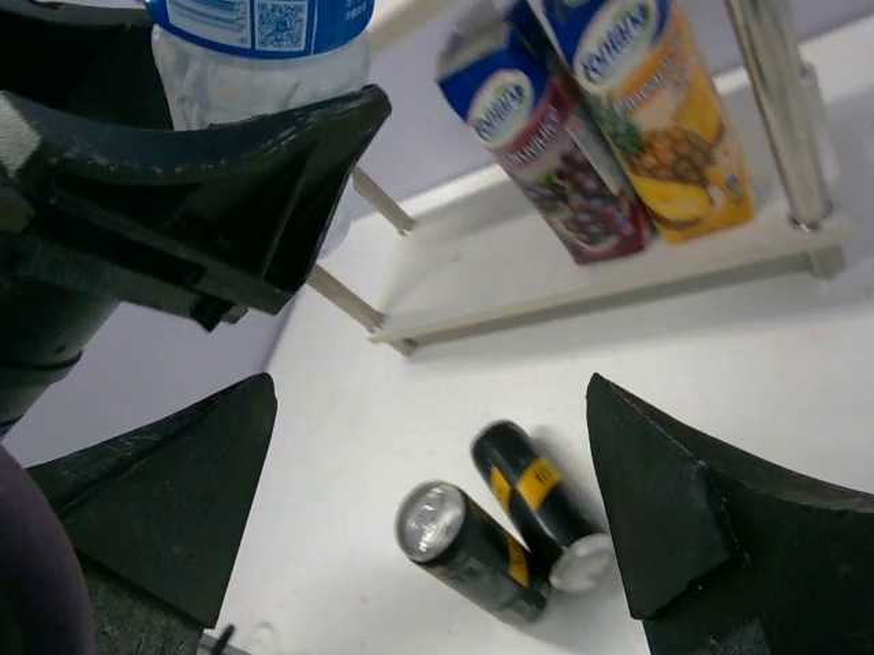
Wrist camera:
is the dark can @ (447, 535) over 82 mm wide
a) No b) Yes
a)
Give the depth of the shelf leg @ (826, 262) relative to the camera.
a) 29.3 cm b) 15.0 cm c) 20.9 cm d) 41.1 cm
d)
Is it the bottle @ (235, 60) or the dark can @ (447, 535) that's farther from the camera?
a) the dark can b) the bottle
a)
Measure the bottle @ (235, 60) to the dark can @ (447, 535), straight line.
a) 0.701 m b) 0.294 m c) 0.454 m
b)
